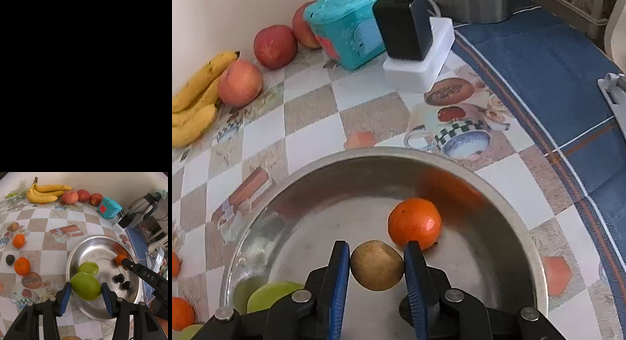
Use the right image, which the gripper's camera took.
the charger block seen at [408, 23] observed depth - 18.6 cm.
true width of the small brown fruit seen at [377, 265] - 2.3 cm.
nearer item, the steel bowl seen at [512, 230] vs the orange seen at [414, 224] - The steel bowl.
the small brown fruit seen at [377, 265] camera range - 11.0 cm.
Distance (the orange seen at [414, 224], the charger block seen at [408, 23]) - 16.6 cm.
